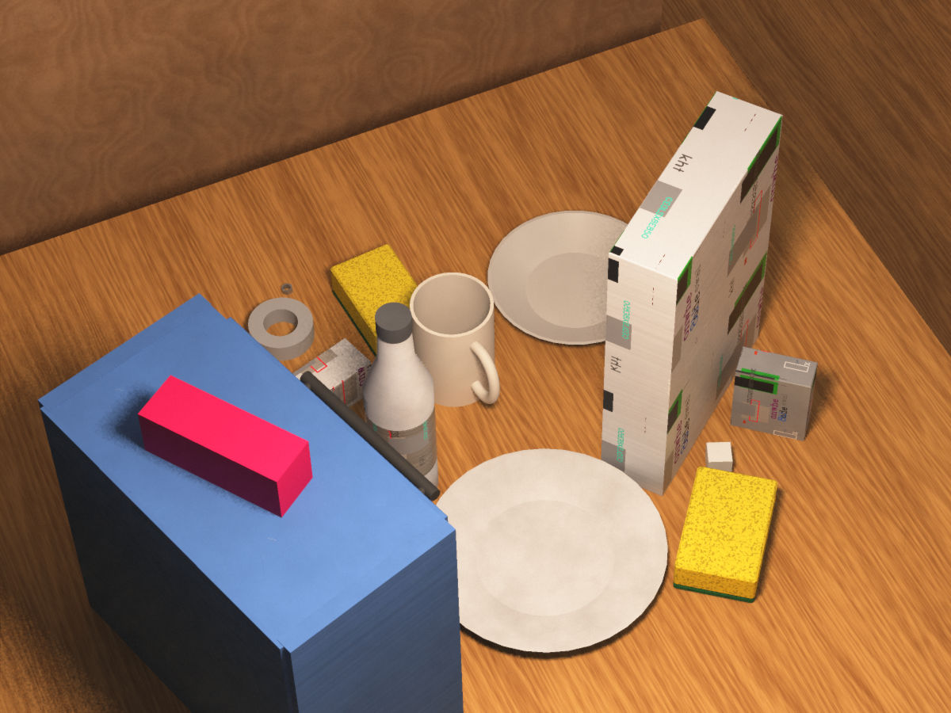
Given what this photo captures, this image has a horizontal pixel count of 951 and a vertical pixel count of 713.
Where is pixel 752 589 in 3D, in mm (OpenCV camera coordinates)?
(234, 196, 2139)

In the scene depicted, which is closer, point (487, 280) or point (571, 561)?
point (571, 561)

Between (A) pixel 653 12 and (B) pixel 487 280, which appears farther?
(A) pixel 653 12

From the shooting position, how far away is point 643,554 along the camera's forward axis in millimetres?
2175

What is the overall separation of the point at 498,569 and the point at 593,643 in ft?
0.383

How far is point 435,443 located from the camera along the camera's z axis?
7.177ft

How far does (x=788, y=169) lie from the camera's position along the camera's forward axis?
2464 millimetres

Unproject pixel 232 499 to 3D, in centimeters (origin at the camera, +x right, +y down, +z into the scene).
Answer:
(-18.1, 10.7, 189.2)

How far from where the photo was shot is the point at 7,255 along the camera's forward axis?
2.414 m

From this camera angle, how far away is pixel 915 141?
3.477 metres

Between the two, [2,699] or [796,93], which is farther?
[796,93]

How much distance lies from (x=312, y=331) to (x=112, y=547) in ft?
1.291

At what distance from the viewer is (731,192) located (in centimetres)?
205.0

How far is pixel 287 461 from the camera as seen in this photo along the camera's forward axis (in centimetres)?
185.6

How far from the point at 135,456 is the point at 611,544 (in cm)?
47.3

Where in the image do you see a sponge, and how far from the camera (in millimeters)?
[725,534], 2160 millimeters

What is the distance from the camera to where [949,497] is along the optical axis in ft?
7.287

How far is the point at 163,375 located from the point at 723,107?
52.0 cm

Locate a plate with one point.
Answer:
(553, 549)
